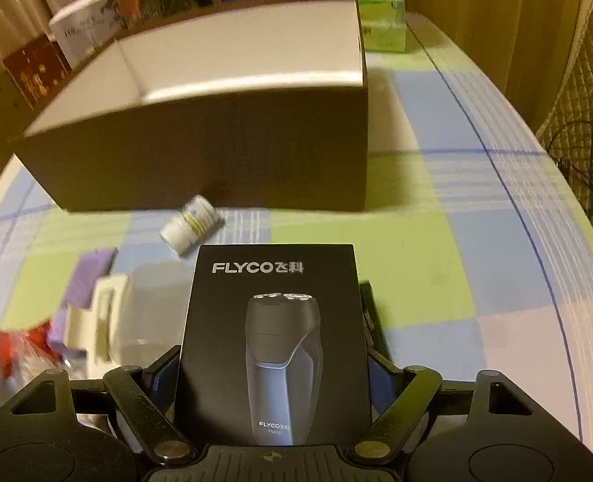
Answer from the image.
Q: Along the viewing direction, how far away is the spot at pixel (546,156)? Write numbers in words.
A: Thirty centimetres
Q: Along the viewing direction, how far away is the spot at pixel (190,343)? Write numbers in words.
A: Twelve centimetres
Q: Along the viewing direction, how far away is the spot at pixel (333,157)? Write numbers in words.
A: Twenty-three centimetres
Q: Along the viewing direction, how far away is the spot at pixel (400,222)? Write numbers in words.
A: Twenty-seven centimetres
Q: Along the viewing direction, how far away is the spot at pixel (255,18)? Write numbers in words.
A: Thirty-five centimetres
